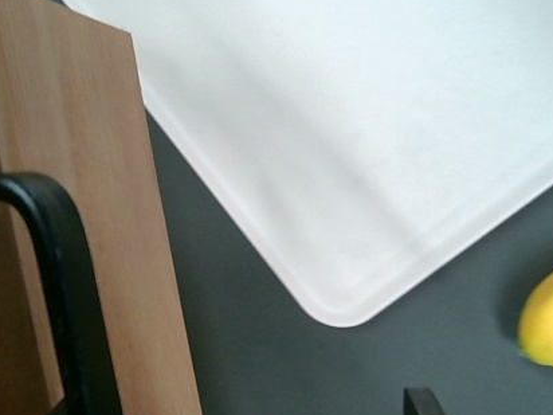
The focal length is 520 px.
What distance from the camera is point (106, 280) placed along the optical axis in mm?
182

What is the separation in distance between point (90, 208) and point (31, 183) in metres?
0.060

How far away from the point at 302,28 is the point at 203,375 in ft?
0.931

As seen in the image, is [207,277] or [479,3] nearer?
[479,3]

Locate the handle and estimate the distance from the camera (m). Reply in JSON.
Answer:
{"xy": [65, 286], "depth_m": 0.115}

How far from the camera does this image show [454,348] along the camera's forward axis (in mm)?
360

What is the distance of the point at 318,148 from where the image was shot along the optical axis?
14.80 inches

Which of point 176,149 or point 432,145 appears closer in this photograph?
point 432,145

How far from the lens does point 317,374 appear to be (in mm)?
394

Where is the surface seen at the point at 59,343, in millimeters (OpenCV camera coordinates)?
(-49, 31, 116)

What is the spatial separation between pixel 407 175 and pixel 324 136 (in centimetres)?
6.5

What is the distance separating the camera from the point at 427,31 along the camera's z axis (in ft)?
1.132

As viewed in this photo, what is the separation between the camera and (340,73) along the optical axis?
1.200ft

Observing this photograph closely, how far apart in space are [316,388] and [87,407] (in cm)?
30.6

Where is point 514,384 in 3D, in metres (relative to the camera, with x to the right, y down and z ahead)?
(0.163, 0.122, 0.349)

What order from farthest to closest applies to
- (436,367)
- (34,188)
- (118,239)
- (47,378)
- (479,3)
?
(436,367)
(479,3)
(118,239)
(47,378)
(34,188)

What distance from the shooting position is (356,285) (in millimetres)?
377

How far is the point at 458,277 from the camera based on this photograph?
0.355m
